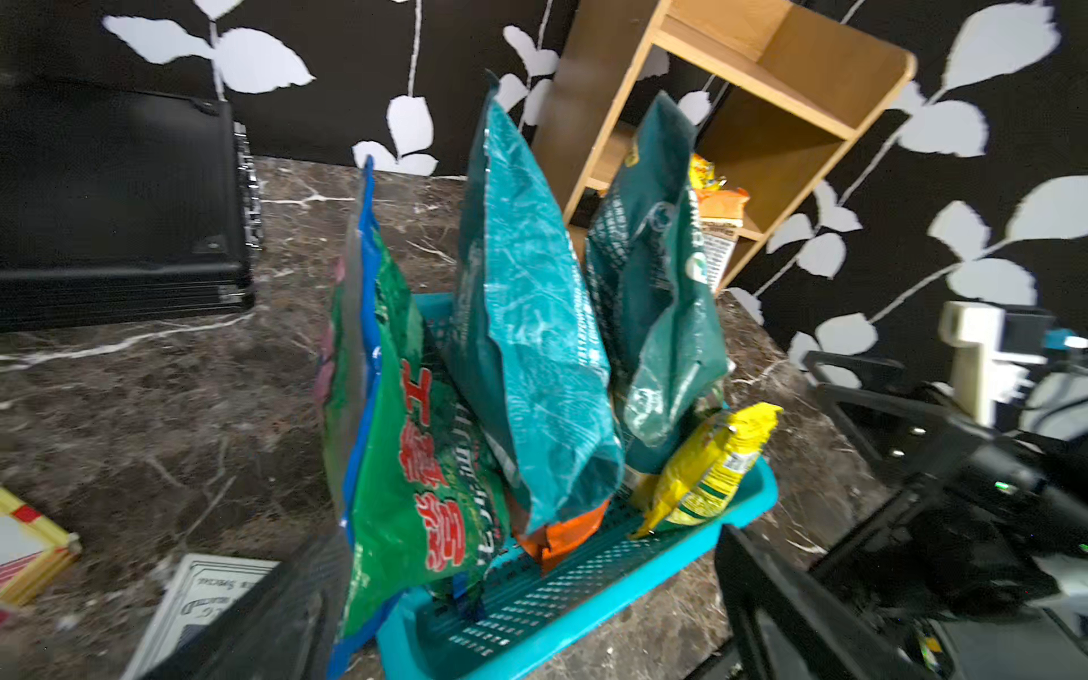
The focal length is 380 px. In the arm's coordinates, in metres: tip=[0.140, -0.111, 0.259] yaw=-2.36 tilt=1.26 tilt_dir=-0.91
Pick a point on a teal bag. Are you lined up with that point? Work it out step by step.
Teal bag: pixel (527, 362)
Where the gripper would land if it went straight down: (410, 660)
Error right in the image ≈ 0.000 m
Error up in the image ≈ 0.062 m
Image right, in the arm's axes = (cos(yaw), sin(yaw)) = (cos(-2.36), sin(-2.36)) = (-0.710, -0.704)
Image up, in the arm's axes = (-sin(yaw), cos(yaw)) = (0.704, -0.710)
Move = error right × image right + error up × image up = 0.000 × (-0.710, -0.704) + 0.062 × (0.704, -0.710) = (0.044, -0.044) m
Goal = tip + move = (0.140, -0.111) + (0.044, -0.044) = (0.184, -0.155) m
Distance to move = √(0.044² + (-0.044)²) = 0.062 m
Lined up (within 0.02 m)? 0.062 ≥ 0.02, so no
